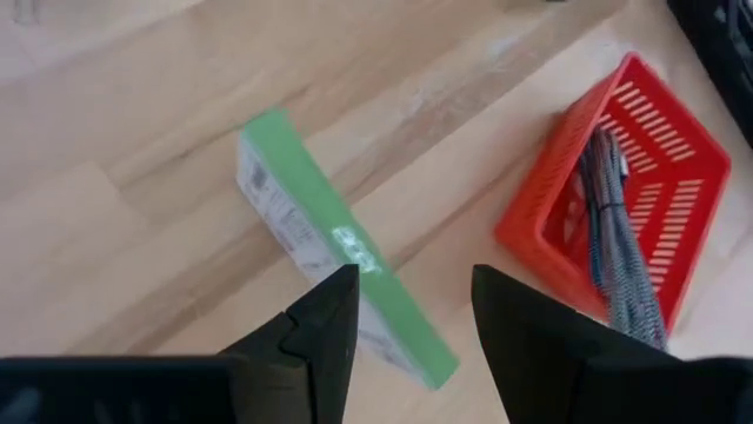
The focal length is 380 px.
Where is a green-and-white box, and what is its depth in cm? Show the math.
Position in the image: (294, 198)
Edges: (246, 127), (427, 386)
Size in pixels = √((427 − 246)² + (386 − 127)²) = 316 px
Real size ≈ 11.3 cm
Distance = focal length × real size ÷ size in pixels = 380 × 11.3 ÷ 316 = 13.6 cm
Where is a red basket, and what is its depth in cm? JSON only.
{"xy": [678, 160], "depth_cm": 26.9}
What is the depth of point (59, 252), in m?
0.171
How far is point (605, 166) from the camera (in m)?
0.237
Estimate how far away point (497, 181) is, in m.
0.260
